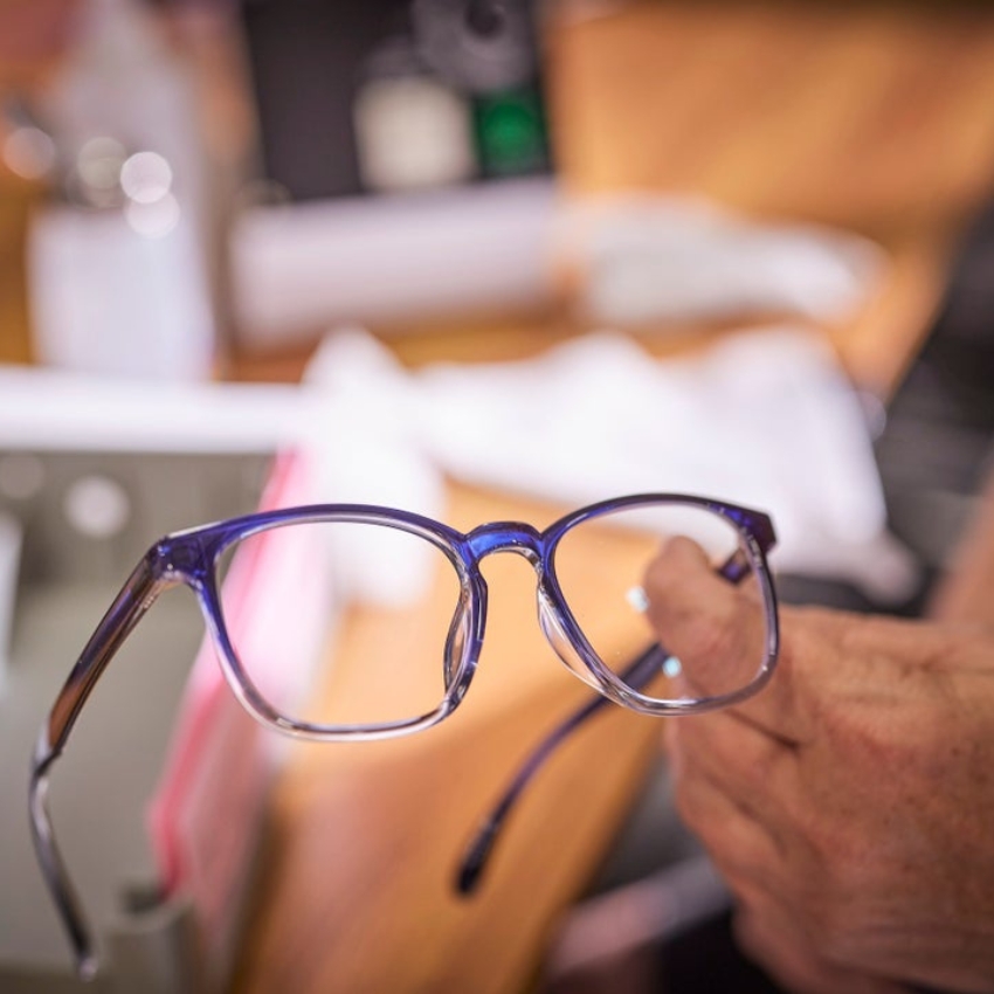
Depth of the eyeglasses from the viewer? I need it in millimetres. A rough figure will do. 491
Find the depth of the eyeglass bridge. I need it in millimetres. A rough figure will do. 481
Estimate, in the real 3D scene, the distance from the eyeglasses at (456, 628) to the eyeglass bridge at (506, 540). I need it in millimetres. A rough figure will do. 26
